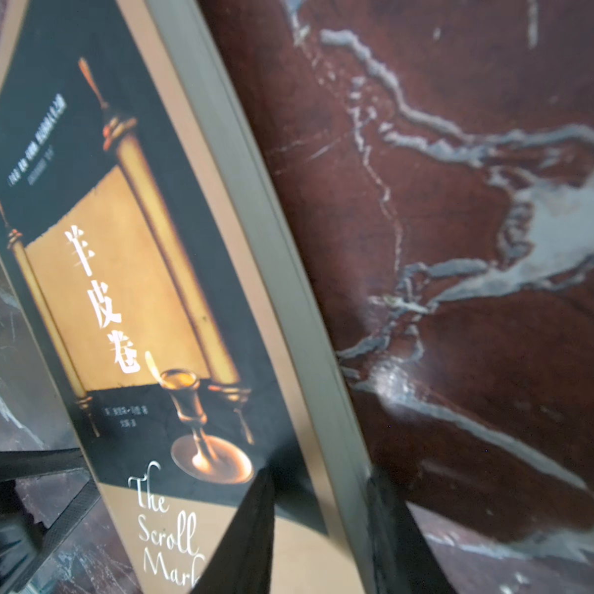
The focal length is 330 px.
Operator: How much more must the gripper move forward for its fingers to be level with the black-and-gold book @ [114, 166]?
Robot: Something like 3 centimetres.
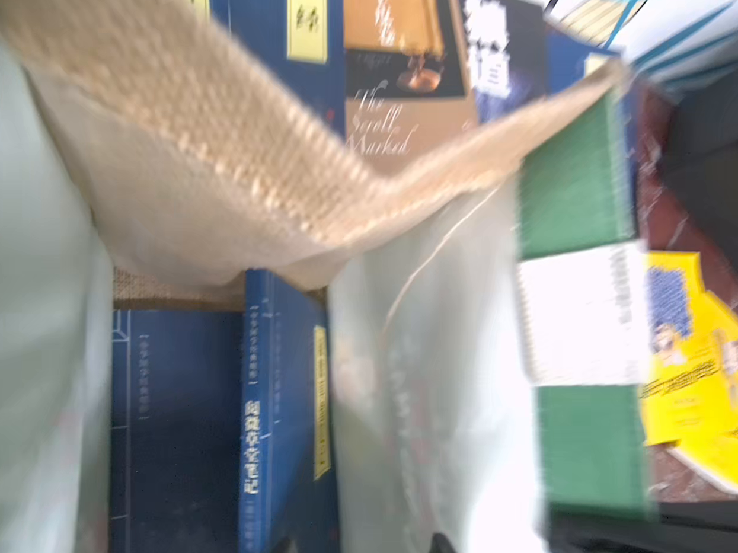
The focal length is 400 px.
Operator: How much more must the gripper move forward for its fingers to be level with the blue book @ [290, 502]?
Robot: Something like 7 centimetres.
